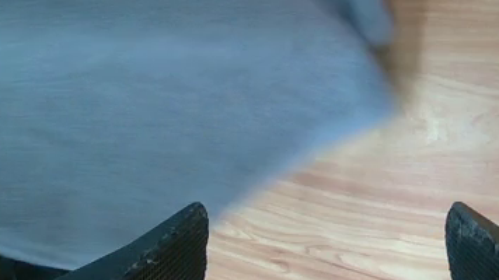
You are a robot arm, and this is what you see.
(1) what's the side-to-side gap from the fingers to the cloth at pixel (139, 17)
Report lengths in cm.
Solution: left: 13.4 centimetres
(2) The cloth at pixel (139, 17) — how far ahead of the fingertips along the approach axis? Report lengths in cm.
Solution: 22.9 centimetres
